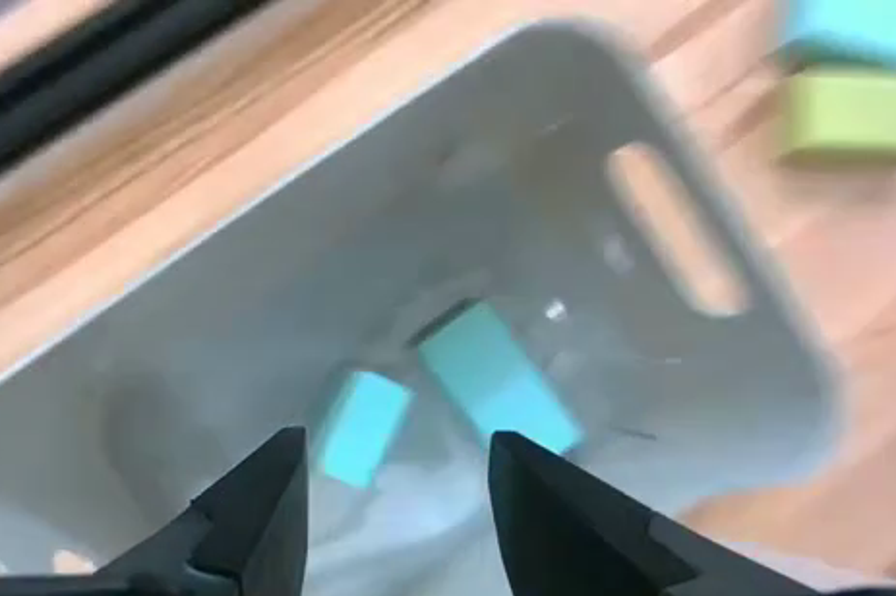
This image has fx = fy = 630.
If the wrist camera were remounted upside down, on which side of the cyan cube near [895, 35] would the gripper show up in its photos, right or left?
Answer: Right
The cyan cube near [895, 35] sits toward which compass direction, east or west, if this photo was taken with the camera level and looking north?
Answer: East
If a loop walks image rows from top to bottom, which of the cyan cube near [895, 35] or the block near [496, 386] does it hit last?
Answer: The block
